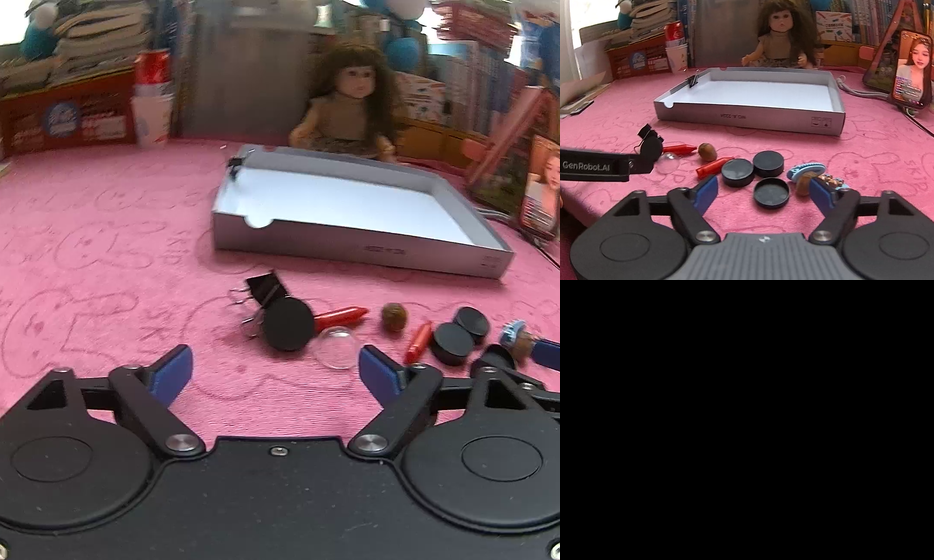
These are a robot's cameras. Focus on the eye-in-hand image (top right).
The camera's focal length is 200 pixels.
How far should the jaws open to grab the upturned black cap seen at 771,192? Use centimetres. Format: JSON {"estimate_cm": 3.4}
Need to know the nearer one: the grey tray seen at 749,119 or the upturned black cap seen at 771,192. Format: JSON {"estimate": "upturned black cap"}
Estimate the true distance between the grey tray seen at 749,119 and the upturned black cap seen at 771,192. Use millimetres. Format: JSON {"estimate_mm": 126}
